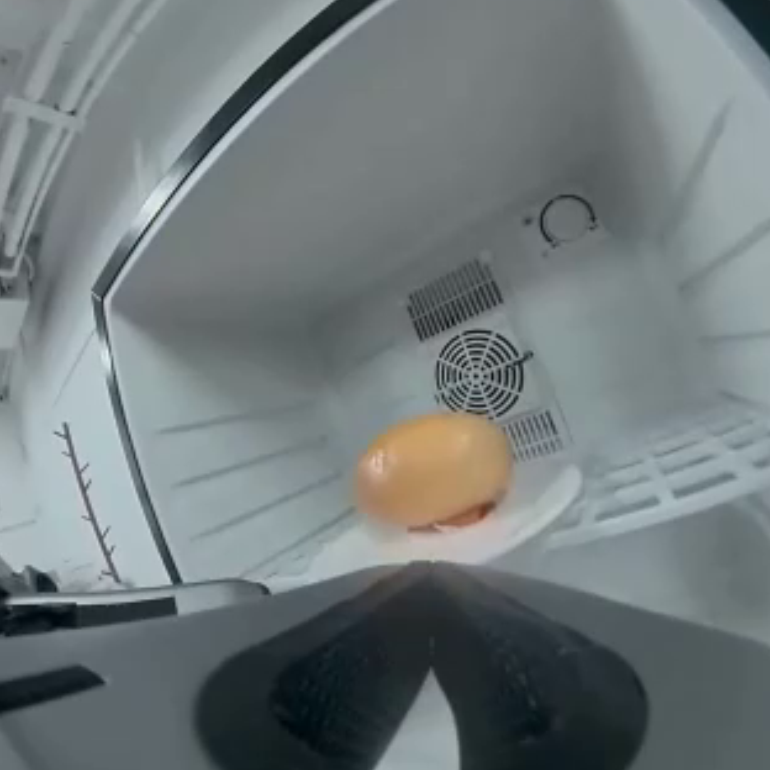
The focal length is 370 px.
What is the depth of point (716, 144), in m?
0.110
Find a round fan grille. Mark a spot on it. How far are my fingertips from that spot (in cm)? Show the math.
Where the fingertips would meet: at (415, 557), depth ≈ 10.7 cm
Round fan grille: at (477, 364), depth ≈ 32.6 cm
Ahead = object depth - fingertip depth = 32.6 - 10.7 = 21.9 cm
Right of the fingertips ≈ 4.1 cm
Down from the fingertips ≈ -6.8 cm
Total distance = √(ahead² + right² + down²) = √(21.9² + 4.1² + (-6.8)²) = 23.3 cm
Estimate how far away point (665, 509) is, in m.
0.128
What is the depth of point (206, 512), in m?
0.240
